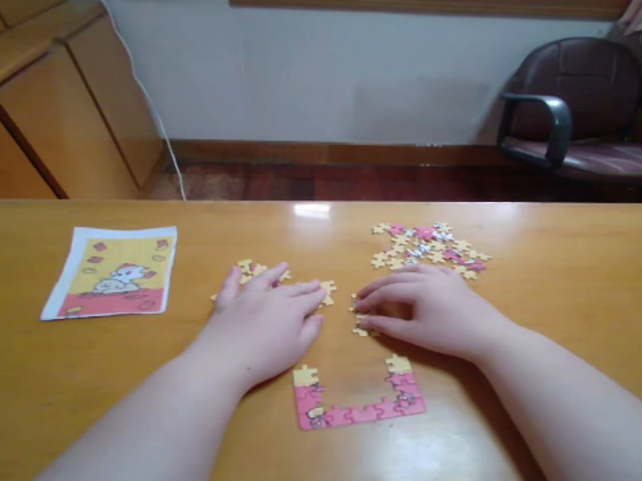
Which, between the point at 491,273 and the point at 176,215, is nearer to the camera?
the point at 491,273

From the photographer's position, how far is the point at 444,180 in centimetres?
181.4

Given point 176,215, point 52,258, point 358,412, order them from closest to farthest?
point 358,412, point 52,258, point 176,215

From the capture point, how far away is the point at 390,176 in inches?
72.65

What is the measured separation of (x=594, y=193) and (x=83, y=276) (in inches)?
69.74

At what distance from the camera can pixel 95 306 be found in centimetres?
39.2

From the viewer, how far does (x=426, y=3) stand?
56.72 inches

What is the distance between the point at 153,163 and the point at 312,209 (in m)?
1.356

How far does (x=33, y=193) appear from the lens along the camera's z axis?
96.2 cm

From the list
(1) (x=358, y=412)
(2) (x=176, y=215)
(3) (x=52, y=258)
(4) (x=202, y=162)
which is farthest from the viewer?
(4) (x=202, y=162)

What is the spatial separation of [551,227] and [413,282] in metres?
0.264

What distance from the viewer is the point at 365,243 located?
0.476m

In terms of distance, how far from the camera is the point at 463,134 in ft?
6.278

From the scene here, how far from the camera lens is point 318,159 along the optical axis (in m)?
1.912

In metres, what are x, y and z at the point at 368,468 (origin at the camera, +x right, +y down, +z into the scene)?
(0.034, 0.216, 0.281)

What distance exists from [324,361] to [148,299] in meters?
0.188

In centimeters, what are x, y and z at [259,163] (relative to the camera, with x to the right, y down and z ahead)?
(-27.4, -45.1, 189.2)

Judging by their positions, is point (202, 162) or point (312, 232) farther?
point (202, 162)

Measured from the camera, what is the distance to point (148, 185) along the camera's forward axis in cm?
162.2

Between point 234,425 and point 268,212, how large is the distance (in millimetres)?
320

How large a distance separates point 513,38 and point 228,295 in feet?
5.909

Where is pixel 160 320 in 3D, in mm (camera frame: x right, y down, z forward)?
(-149, 99, 383)

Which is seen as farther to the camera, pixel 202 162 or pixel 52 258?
pixel 202 162
